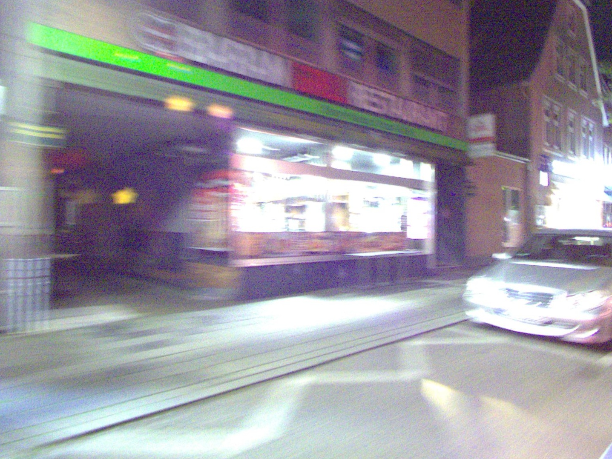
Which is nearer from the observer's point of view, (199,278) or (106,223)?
(199,278)

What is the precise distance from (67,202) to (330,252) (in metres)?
21.1

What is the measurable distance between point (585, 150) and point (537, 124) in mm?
6025

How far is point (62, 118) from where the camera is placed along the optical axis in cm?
755

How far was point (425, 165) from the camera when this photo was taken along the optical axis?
39.9 feet

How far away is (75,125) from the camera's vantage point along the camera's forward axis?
318 inches

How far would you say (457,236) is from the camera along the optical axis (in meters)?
13.5

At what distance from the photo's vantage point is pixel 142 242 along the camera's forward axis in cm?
1150

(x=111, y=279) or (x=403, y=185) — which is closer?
(x=111, y=279)

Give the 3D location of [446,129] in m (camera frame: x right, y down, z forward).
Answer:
(4.16, -2.86, 12.54)

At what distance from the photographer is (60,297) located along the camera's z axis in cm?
800

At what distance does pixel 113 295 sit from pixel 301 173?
14.5 ft

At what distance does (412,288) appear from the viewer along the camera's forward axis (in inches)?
367

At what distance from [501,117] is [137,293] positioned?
15.9 meters

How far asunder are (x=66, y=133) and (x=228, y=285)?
468 centimetres

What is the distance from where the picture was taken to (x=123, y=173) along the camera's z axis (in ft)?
41.6

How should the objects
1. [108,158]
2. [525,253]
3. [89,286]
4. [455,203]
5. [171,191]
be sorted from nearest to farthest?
[525,253]
[89,286]
[171,191]
[108,158]
[455,203]

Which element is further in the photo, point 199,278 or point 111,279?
point 111,279

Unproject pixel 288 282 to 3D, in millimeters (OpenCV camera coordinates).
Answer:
(-370, 1032, 8664)

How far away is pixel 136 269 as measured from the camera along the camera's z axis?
10.8 m

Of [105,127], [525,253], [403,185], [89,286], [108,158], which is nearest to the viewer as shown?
[525,253]

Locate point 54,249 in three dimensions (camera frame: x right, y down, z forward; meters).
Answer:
(-12.00, 0.90, 20.02)

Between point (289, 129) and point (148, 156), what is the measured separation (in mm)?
4391
